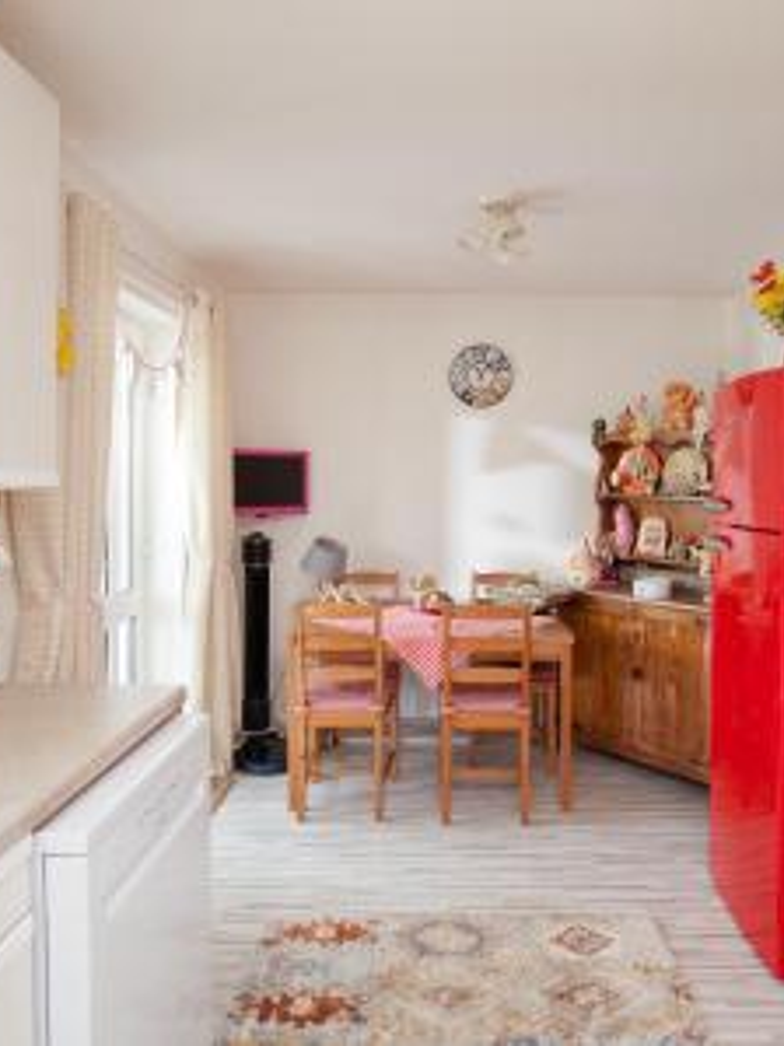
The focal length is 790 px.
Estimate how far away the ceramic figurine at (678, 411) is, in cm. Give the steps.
Endpoints: (681, 380), (681, 435)
Physical size ≈ 29.1 cm
Apparent size = 435 - 380 = 55 px
Distance from the camera = focal length * physical size / apparent size = 790 * 29.1 / 55 = 418.0 cm
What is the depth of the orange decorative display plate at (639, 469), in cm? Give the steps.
Endpoints: (636, 444), (636, 496)
Physical size ≈ 27.1 cm
Apparent size = 496 - 444 = 52 px
Distance from the camera = focal length * physical size / apparent size = 790 * 27.1 / 52 = 411.7 cm
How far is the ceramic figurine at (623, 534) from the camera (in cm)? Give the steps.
Endpoints: (624, 502), (624, 559)
Physical size ≈ 30.8 cm
Apparent size = 559 - 502 = 57 px
Distance from the camera = focal length * physical size / apparent size = 790 * 30.8 / 57 = 426.9 cm
